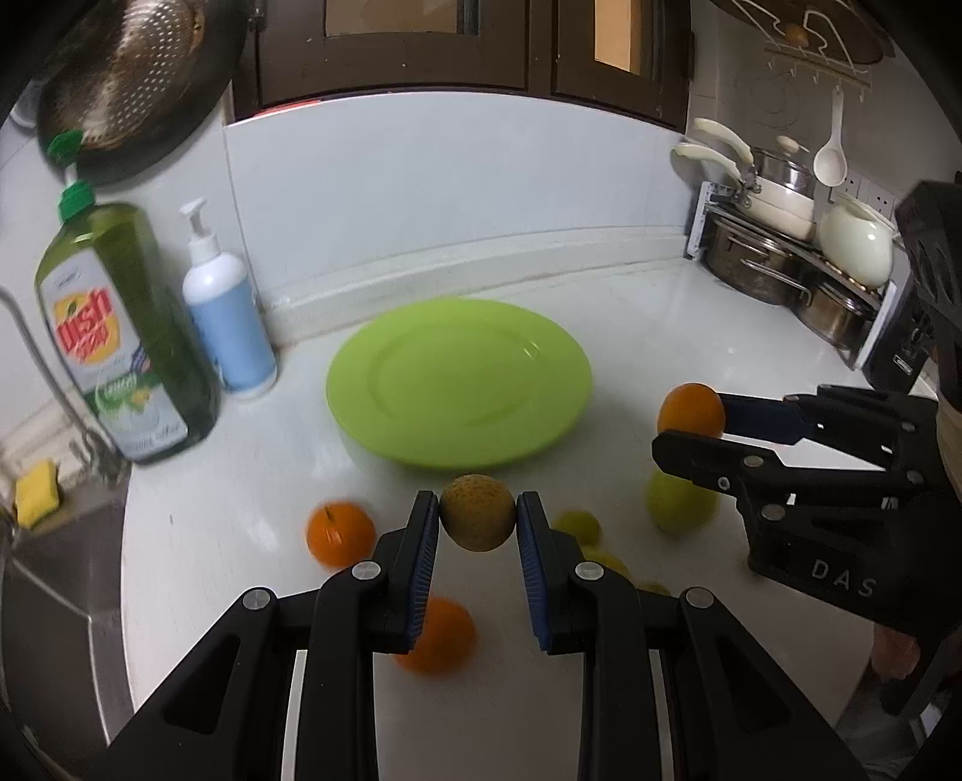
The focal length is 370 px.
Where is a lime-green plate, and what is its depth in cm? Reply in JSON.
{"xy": [442, 383], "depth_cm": 30.9}
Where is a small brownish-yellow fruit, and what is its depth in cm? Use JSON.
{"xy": [475, 503], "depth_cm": 11.3}
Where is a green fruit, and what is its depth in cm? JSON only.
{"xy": [579, 524], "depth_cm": 19.3}
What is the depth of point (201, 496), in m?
0.22
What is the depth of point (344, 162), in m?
0.28
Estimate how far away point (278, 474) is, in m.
0.24
